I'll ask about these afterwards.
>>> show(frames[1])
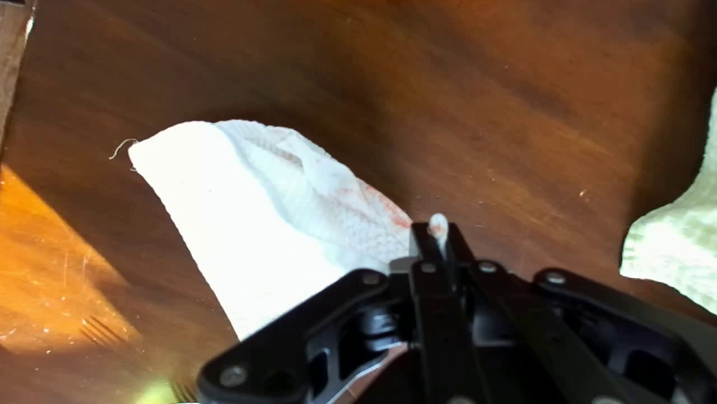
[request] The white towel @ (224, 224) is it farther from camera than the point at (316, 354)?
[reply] yes
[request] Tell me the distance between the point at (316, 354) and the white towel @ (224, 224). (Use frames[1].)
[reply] about 15.2 cm
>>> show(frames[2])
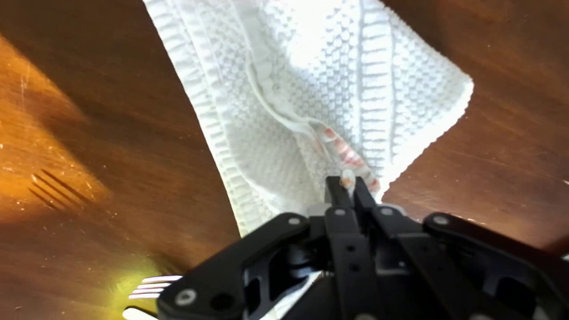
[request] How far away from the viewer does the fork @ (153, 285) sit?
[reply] about 23.4 cm
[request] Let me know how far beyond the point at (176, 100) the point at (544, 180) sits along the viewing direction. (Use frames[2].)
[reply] about 5.0 cm
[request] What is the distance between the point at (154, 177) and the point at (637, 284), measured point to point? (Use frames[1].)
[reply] about 36.2 cm
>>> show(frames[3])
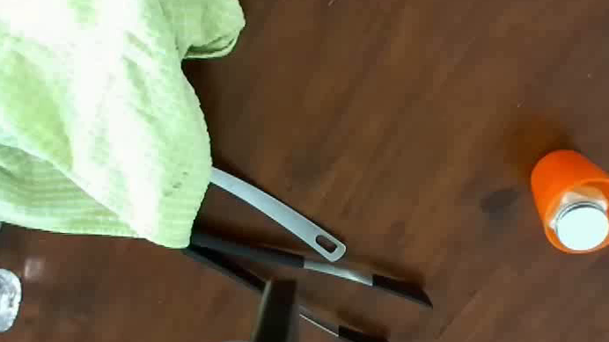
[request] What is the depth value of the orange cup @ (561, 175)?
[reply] about 57.0 cm
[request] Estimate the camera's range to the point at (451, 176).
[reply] about 63.9 cm
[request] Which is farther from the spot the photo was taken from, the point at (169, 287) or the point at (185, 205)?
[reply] the point at (169, 287)
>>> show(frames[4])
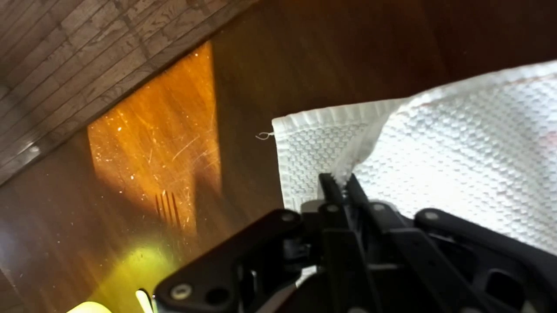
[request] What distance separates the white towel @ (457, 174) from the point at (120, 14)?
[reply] about 123.0 cm
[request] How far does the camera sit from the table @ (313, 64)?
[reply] about 19.9 cm
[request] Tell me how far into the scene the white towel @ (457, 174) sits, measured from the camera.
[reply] about 18.4 cm
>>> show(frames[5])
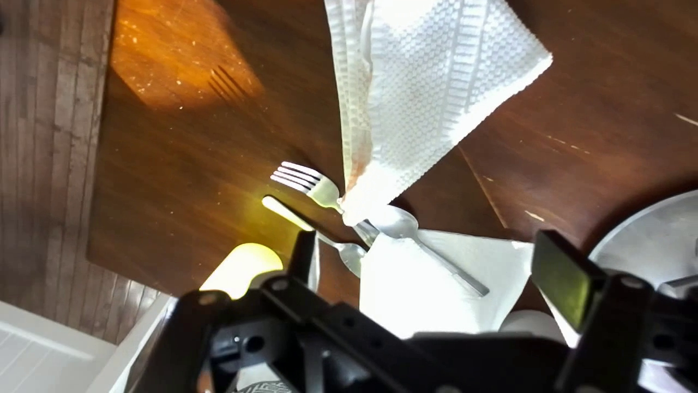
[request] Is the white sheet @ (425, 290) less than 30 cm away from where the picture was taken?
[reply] no
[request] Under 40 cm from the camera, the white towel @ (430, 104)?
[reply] yes
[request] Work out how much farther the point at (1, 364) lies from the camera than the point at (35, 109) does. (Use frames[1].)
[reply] about 7.9 cm
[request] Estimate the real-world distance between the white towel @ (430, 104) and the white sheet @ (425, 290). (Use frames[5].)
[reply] about 20.7 cm
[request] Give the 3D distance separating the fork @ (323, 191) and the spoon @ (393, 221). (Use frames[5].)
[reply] about 7.2 cm
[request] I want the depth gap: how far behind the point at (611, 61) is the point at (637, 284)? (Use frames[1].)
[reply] about 6.9 cm
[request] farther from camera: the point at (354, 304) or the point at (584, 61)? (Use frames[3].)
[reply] the point at (354, 304)
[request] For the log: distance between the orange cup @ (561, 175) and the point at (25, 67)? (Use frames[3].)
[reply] about 46.0 cm
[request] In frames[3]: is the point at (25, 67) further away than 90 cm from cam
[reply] no
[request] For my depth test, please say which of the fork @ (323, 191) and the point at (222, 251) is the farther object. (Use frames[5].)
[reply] the point at (222, 251)
